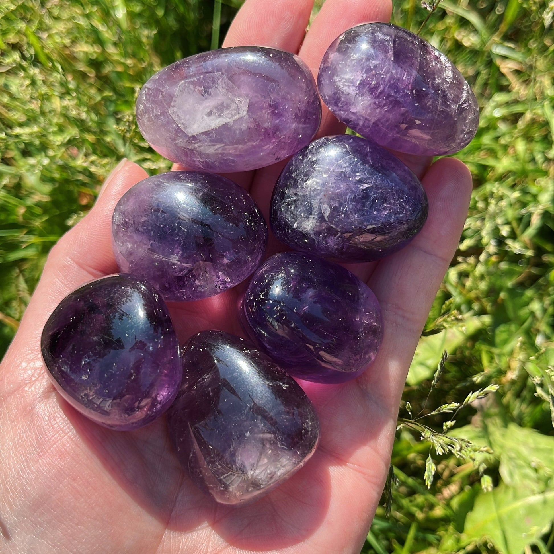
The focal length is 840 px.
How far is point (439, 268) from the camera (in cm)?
21.7
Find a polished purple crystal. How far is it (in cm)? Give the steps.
Position in the image: (231, 109)
Edge pixels: (138, 117), (319, 101)
Apparent span = √((319 − 138)² + (117 − 101)²) = 182 px
Actual span ≈ 4.5 cm
Distance = focal length × actual span ÷ apparent span = 840 × 4.5 ÷ 182 = 20.8 cm
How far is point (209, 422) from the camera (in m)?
0.194
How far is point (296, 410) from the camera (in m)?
0.195
